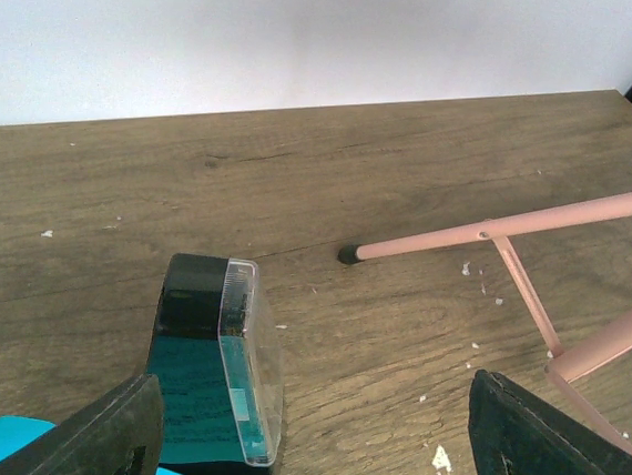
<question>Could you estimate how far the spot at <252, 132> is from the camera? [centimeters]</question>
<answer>54.1</answer>
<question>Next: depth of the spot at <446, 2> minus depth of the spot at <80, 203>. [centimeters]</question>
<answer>10.1</answer>
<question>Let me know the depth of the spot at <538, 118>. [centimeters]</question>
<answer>67.0</answer>
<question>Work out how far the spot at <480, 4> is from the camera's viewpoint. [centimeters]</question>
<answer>55.1</answer>
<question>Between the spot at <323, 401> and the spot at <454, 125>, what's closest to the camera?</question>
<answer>spot at <323, 401></answer>
